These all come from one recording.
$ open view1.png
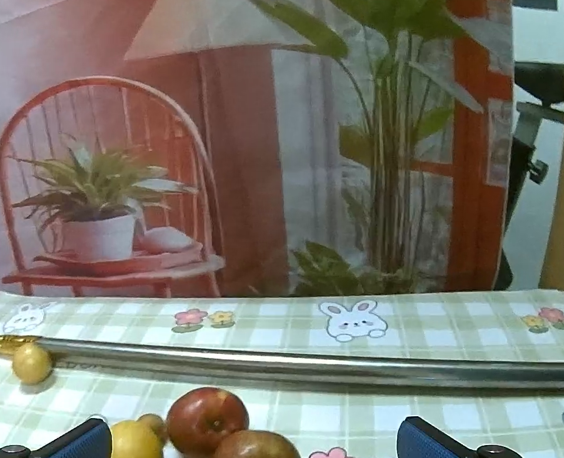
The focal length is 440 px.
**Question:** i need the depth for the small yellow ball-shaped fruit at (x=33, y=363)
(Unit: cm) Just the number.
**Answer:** 40.4

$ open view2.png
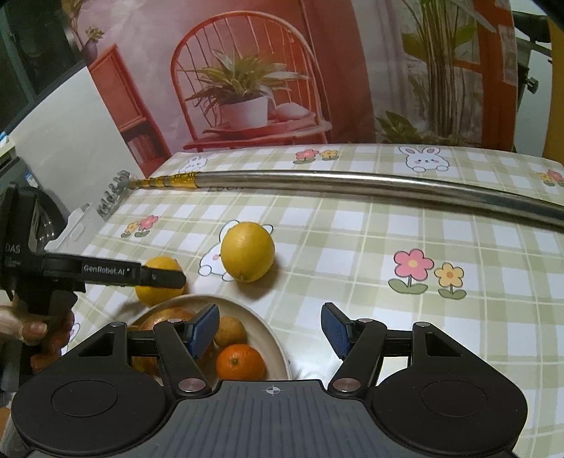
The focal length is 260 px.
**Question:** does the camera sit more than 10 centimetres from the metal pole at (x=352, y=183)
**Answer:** yes

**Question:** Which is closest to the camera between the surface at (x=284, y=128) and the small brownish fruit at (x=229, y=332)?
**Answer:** small brownish fruit at (x=229, y=332)

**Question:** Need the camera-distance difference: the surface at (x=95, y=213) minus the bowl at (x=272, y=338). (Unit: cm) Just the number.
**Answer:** 88.6

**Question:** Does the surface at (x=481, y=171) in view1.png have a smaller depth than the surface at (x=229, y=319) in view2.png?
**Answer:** no

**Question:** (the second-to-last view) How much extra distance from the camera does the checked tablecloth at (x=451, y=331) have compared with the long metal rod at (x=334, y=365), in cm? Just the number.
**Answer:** 8.0

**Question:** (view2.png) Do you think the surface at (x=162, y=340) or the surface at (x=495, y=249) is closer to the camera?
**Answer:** surface at (x=162, y=340)

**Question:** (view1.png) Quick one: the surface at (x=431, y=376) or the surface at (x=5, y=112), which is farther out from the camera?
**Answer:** surface at (x=5, y=112)

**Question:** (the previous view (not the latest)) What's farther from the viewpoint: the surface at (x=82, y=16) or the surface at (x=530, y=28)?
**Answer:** surface at (x=530, y=28)

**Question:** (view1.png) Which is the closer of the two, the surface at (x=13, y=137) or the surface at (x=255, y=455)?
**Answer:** surface at (x=255, y=455)

